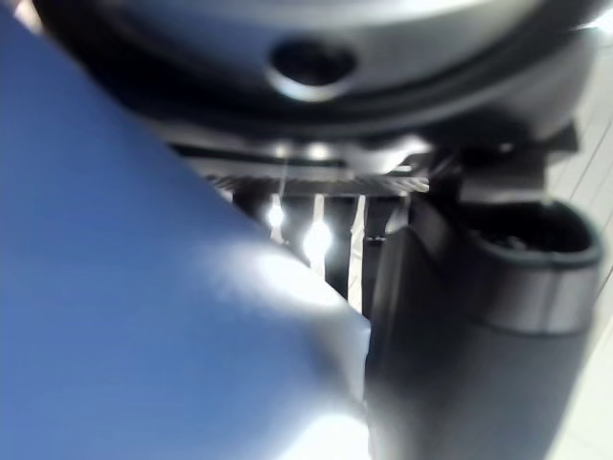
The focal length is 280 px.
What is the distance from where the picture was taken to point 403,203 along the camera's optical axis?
0.071 m

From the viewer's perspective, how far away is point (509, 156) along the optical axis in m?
0.051

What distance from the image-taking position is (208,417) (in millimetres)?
52

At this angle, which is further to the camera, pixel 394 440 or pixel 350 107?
pixel 394 440

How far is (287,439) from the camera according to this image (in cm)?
6.9

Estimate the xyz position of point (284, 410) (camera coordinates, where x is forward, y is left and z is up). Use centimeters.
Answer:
(6.7, 0.8, -3.8)

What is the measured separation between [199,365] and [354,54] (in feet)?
0.180

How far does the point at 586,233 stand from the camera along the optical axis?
0.150 ft

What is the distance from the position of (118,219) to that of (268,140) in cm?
3.0

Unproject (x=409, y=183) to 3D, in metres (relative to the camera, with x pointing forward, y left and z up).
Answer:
(0.070, -0.022, 0.016)

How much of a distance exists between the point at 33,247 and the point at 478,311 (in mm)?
65

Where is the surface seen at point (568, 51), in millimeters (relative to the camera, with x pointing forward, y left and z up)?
(37, -34, 27)

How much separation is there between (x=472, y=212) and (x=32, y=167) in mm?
66

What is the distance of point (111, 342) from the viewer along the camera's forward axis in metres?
0.055

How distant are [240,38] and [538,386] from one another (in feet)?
0.243

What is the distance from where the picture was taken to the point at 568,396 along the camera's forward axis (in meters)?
0.053

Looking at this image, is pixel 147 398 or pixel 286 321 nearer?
pixel 147 398

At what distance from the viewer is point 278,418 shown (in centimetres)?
6.6

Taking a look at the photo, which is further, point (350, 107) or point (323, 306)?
point (323, 306)

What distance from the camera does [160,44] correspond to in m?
0.037
